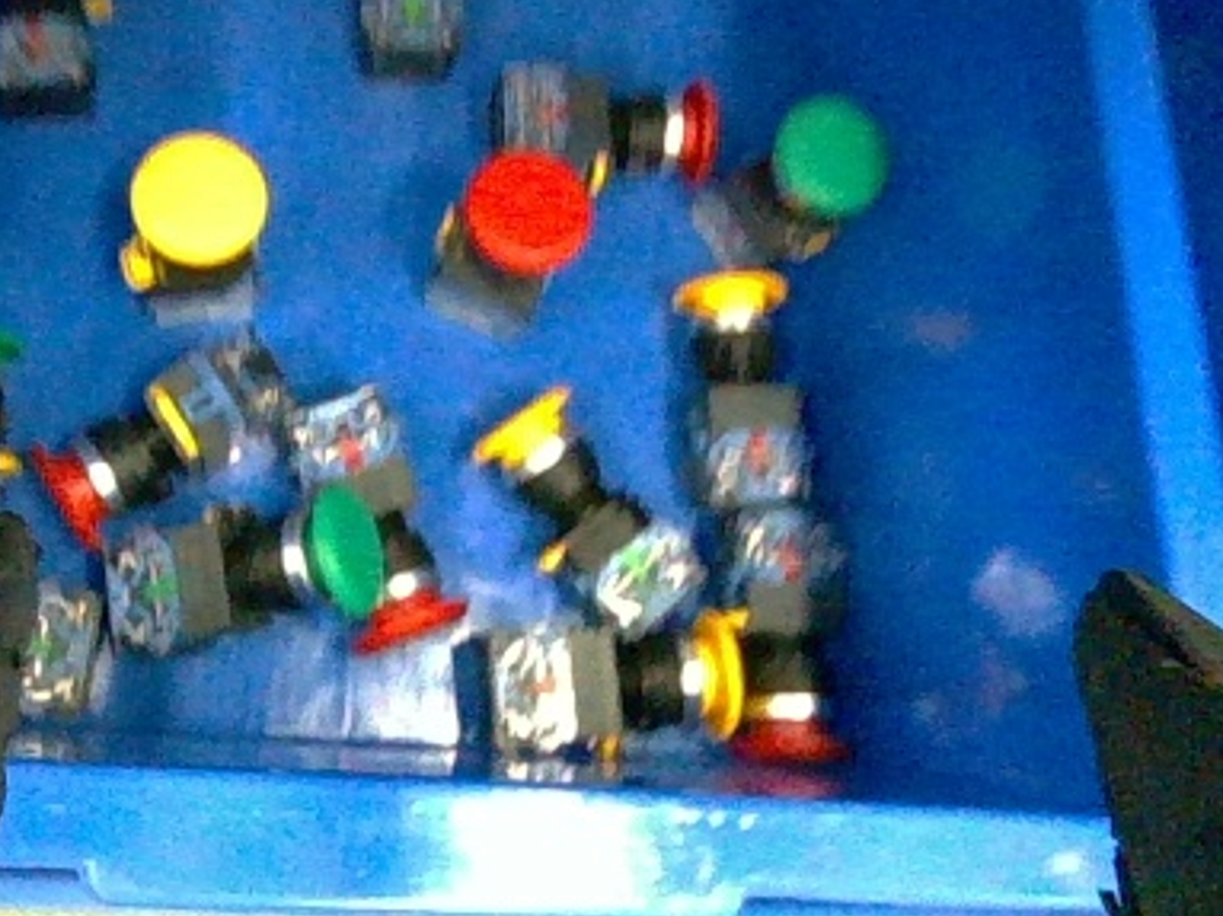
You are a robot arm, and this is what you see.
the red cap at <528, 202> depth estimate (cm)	37.5
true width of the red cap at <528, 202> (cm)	3.6
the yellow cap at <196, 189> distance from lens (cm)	36.5
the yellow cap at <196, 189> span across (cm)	3.8
